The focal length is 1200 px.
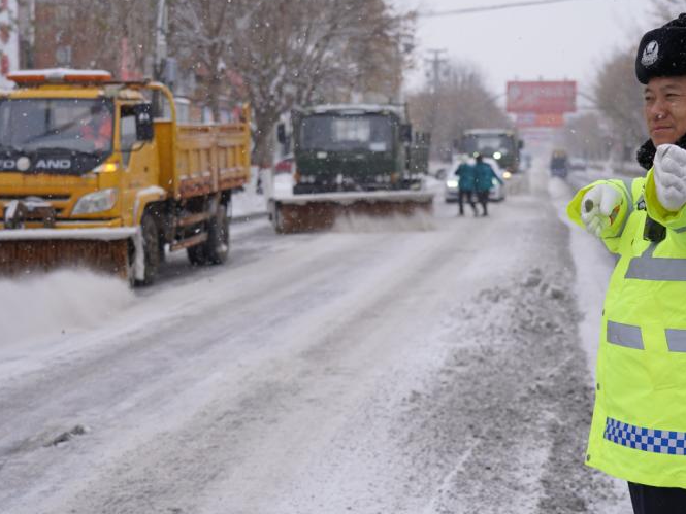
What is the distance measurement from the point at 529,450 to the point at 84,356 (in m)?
4.26

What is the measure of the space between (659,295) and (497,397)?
514 centimetres

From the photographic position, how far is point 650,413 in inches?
101

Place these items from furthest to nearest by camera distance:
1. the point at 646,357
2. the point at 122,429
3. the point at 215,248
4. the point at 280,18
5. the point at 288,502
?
the point at 280,18 > the point at 215,248 > the point at 122,429 > the point at 288,502 > the point at 646,357

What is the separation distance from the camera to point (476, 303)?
1219 cm

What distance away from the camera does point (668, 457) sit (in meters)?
2.53

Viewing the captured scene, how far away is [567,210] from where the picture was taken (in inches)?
118

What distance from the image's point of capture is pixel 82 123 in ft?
45.5

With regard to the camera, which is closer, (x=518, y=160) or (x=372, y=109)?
(x=372, y=109)

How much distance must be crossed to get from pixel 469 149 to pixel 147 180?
2874 centimetres

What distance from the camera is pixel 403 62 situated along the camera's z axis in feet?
133

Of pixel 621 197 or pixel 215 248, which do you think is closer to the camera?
pixel 621 197

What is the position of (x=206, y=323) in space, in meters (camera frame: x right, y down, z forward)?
(-1.25, 0.62, 11.06)

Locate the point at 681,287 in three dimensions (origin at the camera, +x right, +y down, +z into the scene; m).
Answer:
(0.71, 0.06, 2.48)

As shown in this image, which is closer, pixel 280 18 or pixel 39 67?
pixel 280 18

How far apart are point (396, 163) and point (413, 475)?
797 inches

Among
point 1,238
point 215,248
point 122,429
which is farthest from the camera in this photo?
point 215,248

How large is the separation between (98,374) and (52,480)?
2.79m

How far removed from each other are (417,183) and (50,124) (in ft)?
51.7

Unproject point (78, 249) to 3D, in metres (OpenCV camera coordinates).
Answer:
(-2.73, -0.07, 12.54)

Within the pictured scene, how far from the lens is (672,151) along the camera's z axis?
7.32ft

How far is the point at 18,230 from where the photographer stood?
41.9 feet

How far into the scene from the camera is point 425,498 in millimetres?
5384
